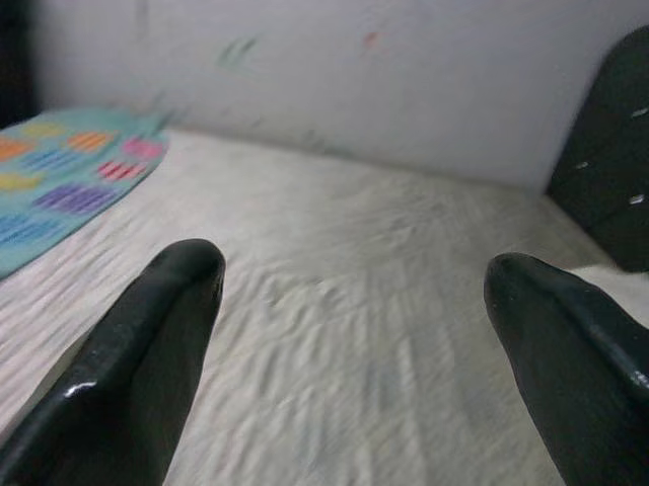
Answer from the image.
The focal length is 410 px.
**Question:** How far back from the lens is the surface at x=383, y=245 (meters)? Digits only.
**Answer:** 0.893

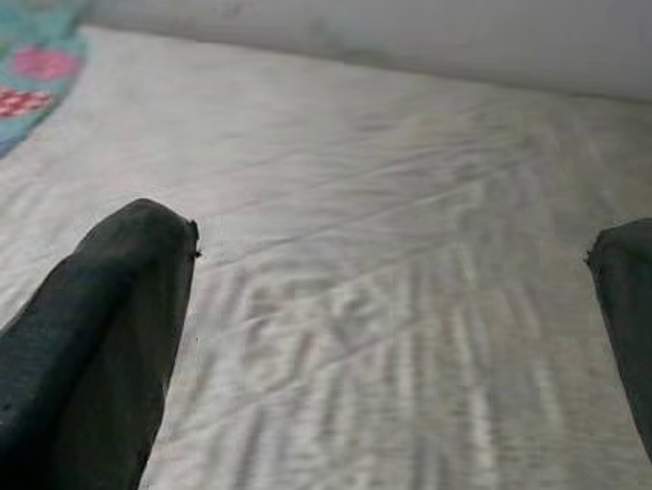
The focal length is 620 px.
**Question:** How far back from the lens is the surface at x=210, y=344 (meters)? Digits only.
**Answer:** 0.586

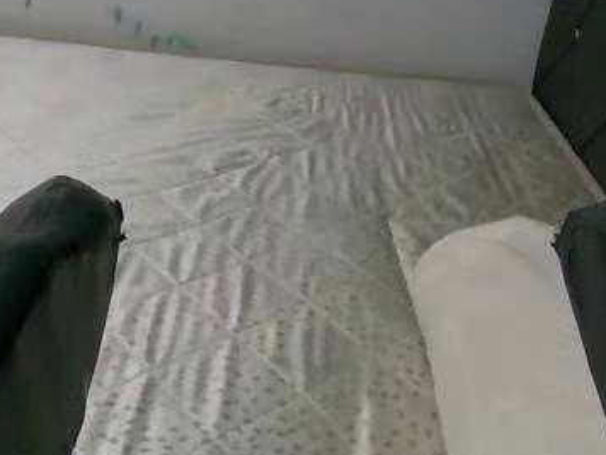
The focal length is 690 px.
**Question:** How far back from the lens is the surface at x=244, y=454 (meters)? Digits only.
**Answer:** 0.544

